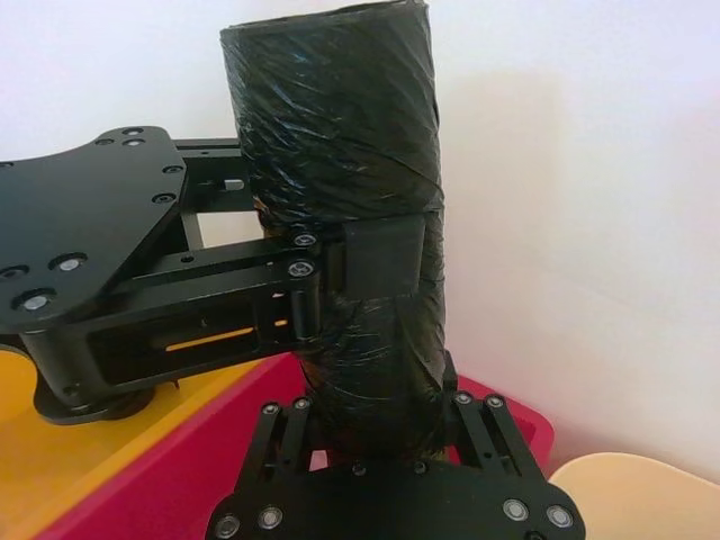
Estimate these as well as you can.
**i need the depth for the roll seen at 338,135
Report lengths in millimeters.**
86 millimeters

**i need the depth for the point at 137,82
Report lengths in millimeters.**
368 millimeters

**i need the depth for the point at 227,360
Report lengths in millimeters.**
96 millimeters

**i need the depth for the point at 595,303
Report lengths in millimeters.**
225 millimeters

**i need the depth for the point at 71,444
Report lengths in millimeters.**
315 millimeters

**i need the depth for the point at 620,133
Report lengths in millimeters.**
189 millimeters

